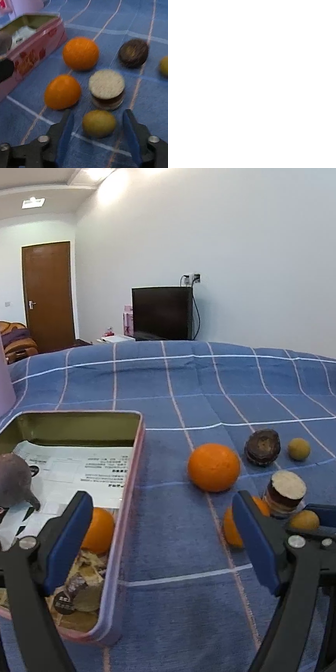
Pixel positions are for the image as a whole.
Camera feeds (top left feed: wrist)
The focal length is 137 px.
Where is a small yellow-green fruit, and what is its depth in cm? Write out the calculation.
Pixel: (99, 124)
Edges: (82, 122), (116, 126)
Span in the image = sqrt((116 - 82)**2 + (126 - 122)**2) = 34 px
Actual span ~ 2.9 cm
Depth = focal length * actual span / span in the image = 137 * 2.9 / 34 = 11.7 cm
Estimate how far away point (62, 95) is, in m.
0.128
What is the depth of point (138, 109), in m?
0.133
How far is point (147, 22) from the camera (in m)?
0.251
